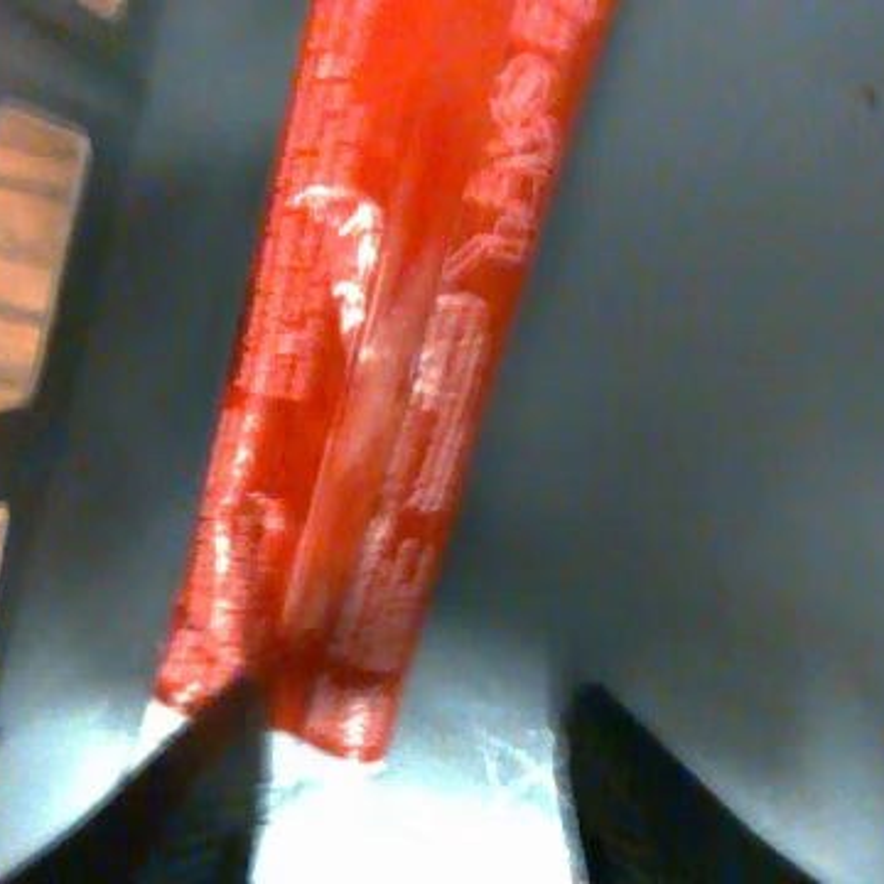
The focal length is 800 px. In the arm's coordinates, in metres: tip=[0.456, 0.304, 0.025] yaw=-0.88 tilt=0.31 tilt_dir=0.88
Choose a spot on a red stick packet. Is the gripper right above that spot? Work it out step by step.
Red stick packet: pixel (438, 87)
Going straight down, the gripper lands at: (400, 725)
Error right in the picture ≈ 0.003 m
Error up in the picture ≈ 0.069 m
Picture right, in the arm's axes = (cos(yaw), sin(yaw)) = (cos(-0.88), sin(-0.88)) = (0.637, -0.771)
Picture up, in the arm's axes = (-sin(yaw), cos(yaw)) = (0.771, 0.637)
Move = error right · picture right + error up · picture up = 0.003 · (0.637, -0.771) + 0.069 · (0.771, 0.637) = (0.055, 0.042) m
Goal = tip + move = (0.456, 0.304) + (0.055, 0.042) = (0.511, 0.346) m
Length of the move = √(0.055² + 0.042²) = 0.069 m
Lined up (within 0.02 m)? 0.069 ≥ 0.02, so no
